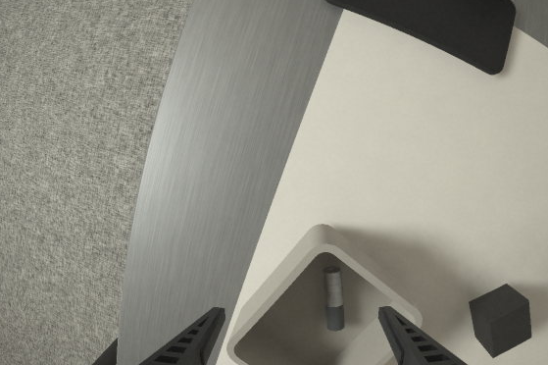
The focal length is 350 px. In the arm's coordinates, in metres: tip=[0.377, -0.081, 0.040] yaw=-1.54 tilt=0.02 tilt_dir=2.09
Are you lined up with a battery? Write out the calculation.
Battery: pixel (333, 298)
Spot straight below the gripper: (304, 232)
Offset right in the picture ≈ 0.023 m
Offset up in the picture ≈ -0.047 m
Picture right, in the arm's axes = (cos(yaw), sin(yaw)) = (cos(-1.54), sin(-1.54)) = (0.031, -1.000)
Picture up, in the arm's axes = (-sin(yaw), cos(yaw)) = (1.000, 0.031)
Move = offset right * picture right + offset up * picture up = 0.023 * (0.031, -1.000) + (-0.047) * (1.000, 0.031) = (-0.046, -0.024) m
Target = tip + move = (0.377, -0.081) + (-0.046, -0.024) = (0.331, -0.105) m
Length of the move = sqrt((-0.046)^2 + (-0.024)^2) = 0.052 m
Lined up (within 0.02 m)? 0.052 >= 0.02, so no
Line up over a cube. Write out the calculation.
Cube: pixel (501, 319)
Spot straight below the gripper: (304, 232)
Offset right in the picture ≈ 0.155 m
Offset up in the picture ≈ -0.065 m
Picture right, in the arm's axes = (cos(yaw), sin(yaw)) = (cos(-1.54), sin(-1.54)) = (0.031, -1.000)
Picture up, in the arm's axes = (-sin(yaw), cos(yaw)) = (1.000, 0.031)
Move = offset right * picture right + offset up * picture up = 0.155 * (0.031, -1.000) + (-0.065) * (1.000, 0.031) = (-0.060, -0.157) m
Target = tip + move = (0.377, -0.081) + (-0.060, -0.157) = (0.317, -0.238) m
Length of the move = sqrt((-0.060)^2 + (-0.157)^2) = 0.168 m
Lined up to begin with (within 0.02 m)? 0.168 >= 0.02, so no
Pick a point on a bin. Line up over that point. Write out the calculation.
Bin: pixel (301, 327)
Spot straight below the gripper: (304, 232)
Offset right in the picture ≈ -0.002 m
Offset up in the picture ≈ -0.080 m
Picture right, in the arm's axes = (cos(yaw), sin(yaw)) = (cos(-1.54), sin(-1.54)) = (0.031, -1.000)
Picture up, in the arm's axes = (-sin(yaw), cos(yaw)) = (1.000, 0.031)
Move = offset right * picture right + offset up * picture up = -0.002 * (0.031, -1.000) + (-0.080) * (1.000, 0.031) = (-0.080, 0.000) m
Target = tip + move = (0.377, -0.081) + (-0.080, 0.000) = (0.297, -0.081) m
Length of the move = sqrt((-0.080)^2 + 0.000^2) = 0.080 m
Lined up to begin with (within 0.02 m)? 0.080 >= 0.02, so no
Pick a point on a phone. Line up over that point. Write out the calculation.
Phone: pixel (426, 5)
Spot straight below the gripper: (304, 232)
Offset right in the picture ≈ 0.097 m
Offset up in the picture ≈ 0.176 m
Picture right, in the arm's axes = (cos(yaw), sin(yaw)) = (cos(-1.54), sin(-1.54)) = (0.031, -1.000)
Picture up, in the arm's axes = (-sin(yaw), cos(yaw)) = (1.000, 0.031)
Move = offset right * picture right + offset up * picture up = 0.097 * (0.031, -1.000) + 0.176 * (1.000, 0.031) = (0.179, -0.092) m
Target = tip + move = (0.377, -0.081) + (0.179, -0.092) = (0.556, -0.173) m
Length of the move = sqrt(0.179^2 + (-0.092)^2) = 0.201 m
Lined up to begin with (within 0.02 m)? 0.201 >= 0.02, so no
